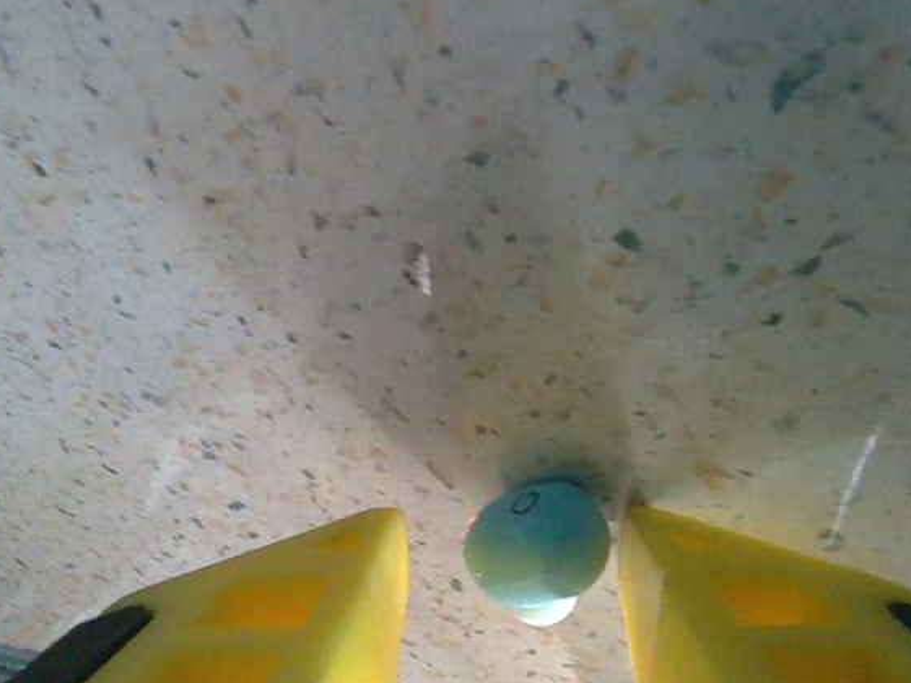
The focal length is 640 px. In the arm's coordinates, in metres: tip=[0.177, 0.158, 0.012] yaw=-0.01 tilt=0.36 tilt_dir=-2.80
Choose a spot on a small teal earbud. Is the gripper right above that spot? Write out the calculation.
Small teal earbud: pixel (536, 542)
Going straight down, the gripper lands at: (512, 540)
Error right in the picture ~ 0.005 m
Error up in the picture ~ 0.007 m
Picture right, in the arm's axes = (cos(yaw), sin(yaw)) = (cos(-0.01), sin(-0.01)) = (1.000, -0.010)
Picture up, in the arm's axes = (-sin(yaw), cos(yaw)) = (0.010, 1.000)
Move = error right * picture right + error up * picture up = 0.005 * (1.000, -0.010) + 0.007 * (0.010, 1.000) = (0.005, 0.007) m
New position = tip + move = (0.177, 0.158) + (0.005, 0.007) = (0.182, 0.165) m
Length of the move = sqrt(0.005**2 + 0.007**2) = 0.009 m
Lined up (within 0.02 m)? 0.009 < 0.02, so yes
